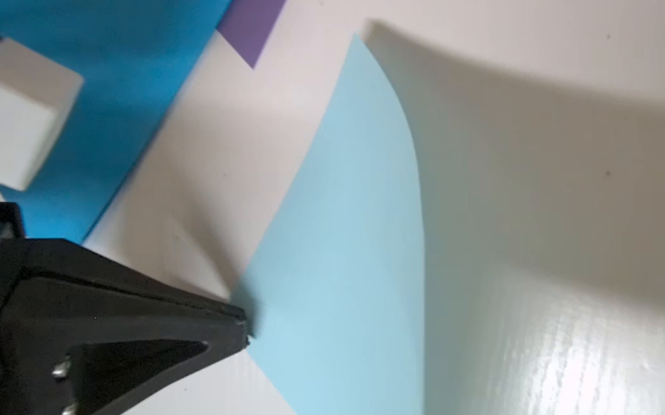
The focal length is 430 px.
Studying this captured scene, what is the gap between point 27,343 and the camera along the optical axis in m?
0.16

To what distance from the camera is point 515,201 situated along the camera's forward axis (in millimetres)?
125

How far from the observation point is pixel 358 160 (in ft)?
0.50

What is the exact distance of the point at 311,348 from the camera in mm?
181

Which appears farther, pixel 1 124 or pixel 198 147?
pixel 198 147

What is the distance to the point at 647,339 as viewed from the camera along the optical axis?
11.0 centimetres

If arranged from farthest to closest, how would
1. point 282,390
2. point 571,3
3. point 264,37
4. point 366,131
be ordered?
point 282,390, point 264,37, point 366,131, point 571,3

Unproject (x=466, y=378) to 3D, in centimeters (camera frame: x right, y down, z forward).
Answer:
(4.7, 5.6, 14.3)

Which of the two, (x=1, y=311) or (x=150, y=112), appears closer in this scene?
(x=1, y=311)

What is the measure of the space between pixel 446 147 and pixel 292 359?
108 millimetres

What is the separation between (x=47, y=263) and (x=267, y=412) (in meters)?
0.10

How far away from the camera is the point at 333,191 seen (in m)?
0.16

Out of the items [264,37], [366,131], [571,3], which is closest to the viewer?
[571,3]

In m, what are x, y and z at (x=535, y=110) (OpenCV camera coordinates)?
(0.059, -0.026, 0.119)

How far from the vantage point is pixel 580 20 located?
0.11 metres

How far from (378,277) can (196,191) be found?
94 mm

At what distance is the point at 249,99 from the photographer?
17.8cm

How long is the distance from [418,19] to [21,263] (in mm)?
159

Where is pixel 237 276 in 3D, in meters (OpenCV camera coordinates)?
(-0.039, 0.029, 0.199)

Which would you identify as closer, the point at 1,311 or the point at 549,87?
the point at 549,87

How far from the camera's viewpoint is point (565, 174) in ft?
0.38

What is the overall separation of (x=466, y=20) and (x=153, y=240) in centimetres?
16.9
